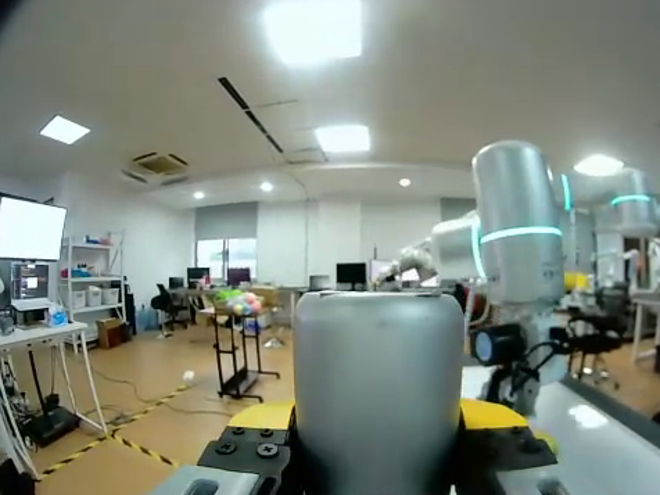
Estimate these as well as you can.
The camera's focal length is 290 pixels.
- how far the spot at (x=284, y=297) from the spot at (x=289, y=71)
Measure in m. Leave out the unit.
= 4.14
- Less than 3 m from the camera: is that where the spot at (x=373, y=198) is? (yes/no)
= no
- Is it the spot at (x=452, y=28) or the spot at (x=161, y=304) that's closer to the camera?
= spot at (x=452, y=28)
